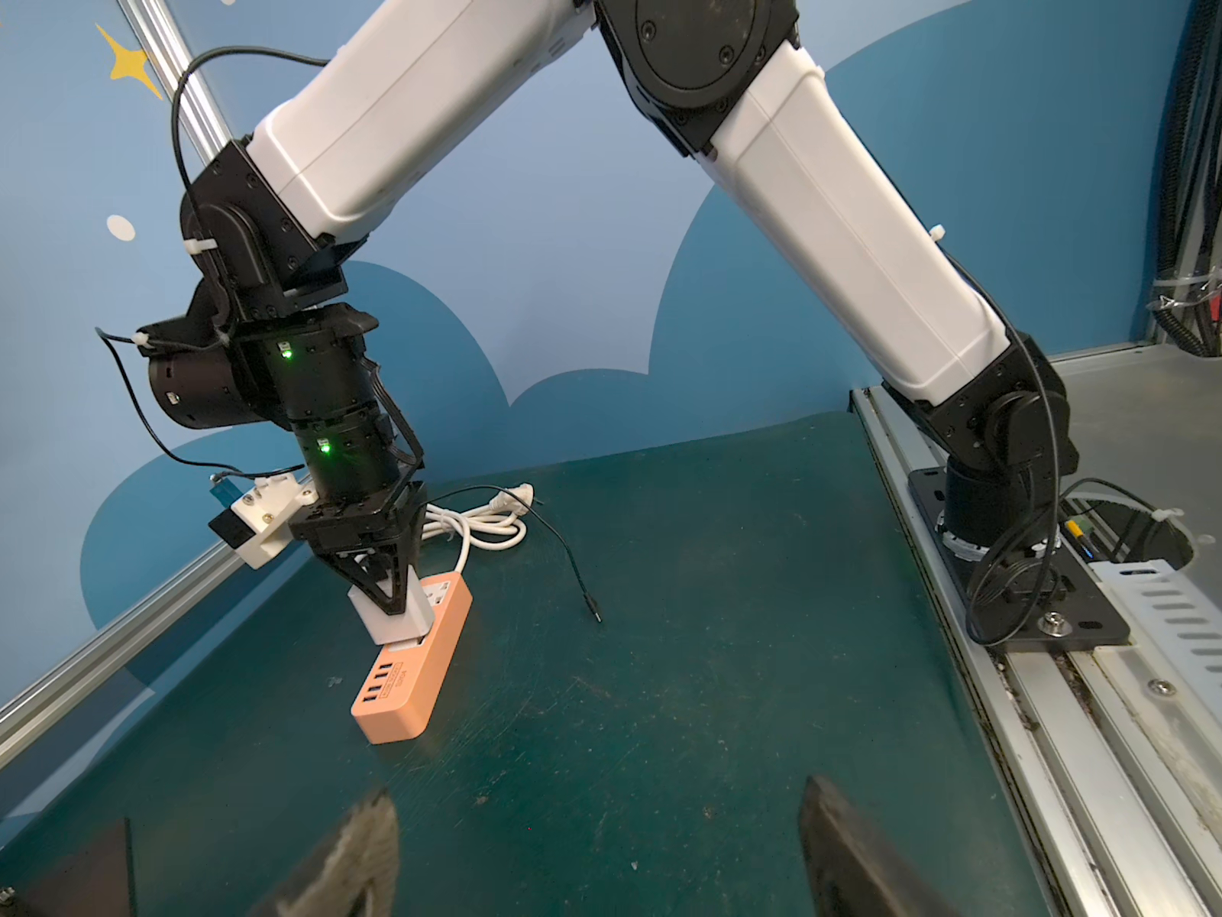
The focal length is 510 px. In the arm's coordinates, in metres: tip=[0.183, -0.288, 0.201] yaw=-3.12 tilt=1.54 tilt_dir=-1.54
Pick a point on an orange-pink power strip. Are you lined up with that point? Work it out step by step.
Orange-pink power strip: pixel (412, 682)
Going straight down, the gripper lands: below the image
Gap right in the image ~ -0.186 m
Gap up in the image ~ 0.211 m
Image right, in the arm's axes = (cos(yaw), sin(yaw)) = (cos(-3.12), sin(-3.12)) = (-1.000, -0.022)
Image up, in the arm's axes = (-sin(yaw), cos(yaw)) = (0.022, -1.000)
Move = gap right * image right + gap up * image up = -0.186 * (-1.000, -0.022) + 0.211 * (0.022, -1.000) = (0.191, -0.207) m
New position = tip + move = (0.183, -0.288) + (0.191, -0.207) = (0.374, -0.495) m
Length of the move = sqrt(0.191**2 + (-0.207)**2) = 0.282 m
Lined up (within 0.02 m)? 0.282 >= 0.02, so no
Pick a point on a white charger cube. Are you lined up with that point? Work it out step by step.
White charger cube: pixel (390, 623)
Going straight down, the gripper lands: below the image
Gap right in the image ~ -0.208 m
Gap up in the image ~ 0.251 m
Image right, in the arm's axes = (cos(yaw), sin(yaw)) = (cos(-3.12), sin(-3.12)) = (-1.000, -0.022)
Image up, in the arm's axes = (-sin(yaw), cos(yaw)) = (0.022, -1.000)
Move = gap right * image right + gap up * image up = -0.208 * (-1.000, -0.022) + 0.251 * (0.022, -1.000) = (0.214, -0.246) m
New position = tip + move = (0.183, -0.288) + (0.214, -0.246) = (0.397, -0.534) m
Length of the move = sqrt(0.214**2 + (-0.246)**2) = 0.326 m
Lined up (within 0.02 m)? 0.326 >= 0.02, so no
